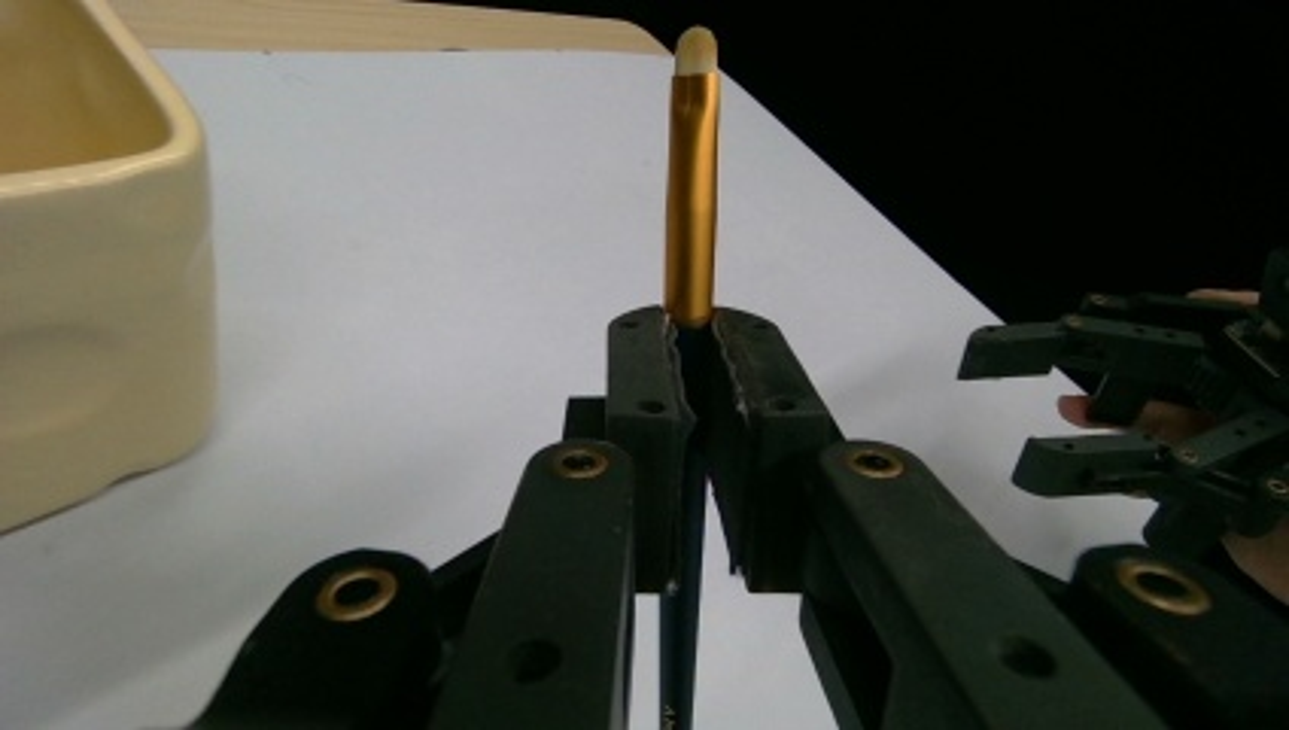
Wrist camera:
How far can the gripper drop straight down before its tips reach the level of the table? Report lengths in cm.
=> 13.7
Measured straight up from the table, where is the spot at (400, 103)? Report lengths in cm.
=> 0.0
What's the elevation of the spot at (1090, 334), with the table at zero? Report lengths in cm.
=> 11.4
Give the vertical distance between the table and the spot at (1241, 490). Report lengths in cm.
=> 12.2
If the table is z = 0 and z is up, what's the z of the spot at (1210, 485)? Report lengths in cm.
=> 11.7
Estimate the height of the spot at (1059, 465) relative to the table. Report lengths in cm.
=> 9.8
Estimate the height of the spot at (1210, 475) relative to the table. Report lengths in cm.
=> 11.9
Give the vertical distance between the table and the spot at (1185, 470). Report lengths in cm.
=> 11.7
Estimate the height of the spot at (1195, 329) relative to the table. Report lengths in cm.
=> 13.4
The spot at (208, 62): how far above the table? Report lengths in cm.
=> 0.0
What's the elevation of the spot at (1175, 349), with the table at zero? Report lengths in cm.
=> 12.8
